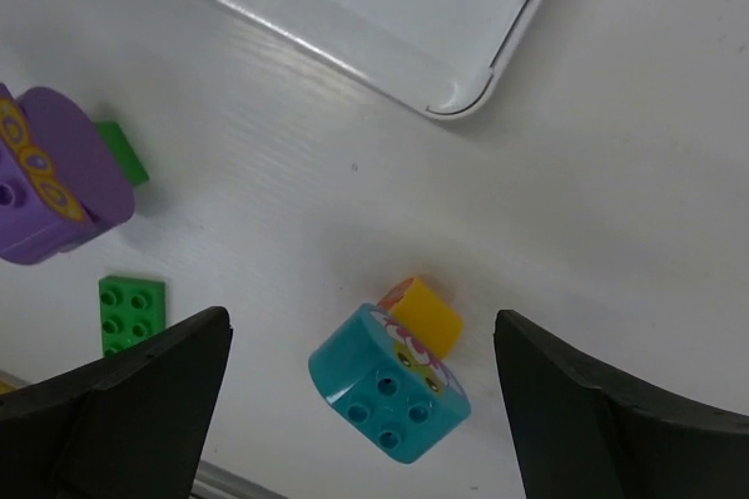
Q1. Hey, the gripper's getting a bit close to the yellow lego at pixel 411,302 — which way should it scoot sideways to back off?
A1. Left.

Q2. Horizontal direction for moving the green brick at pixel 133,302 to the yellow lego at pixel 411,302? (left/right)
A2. Right.

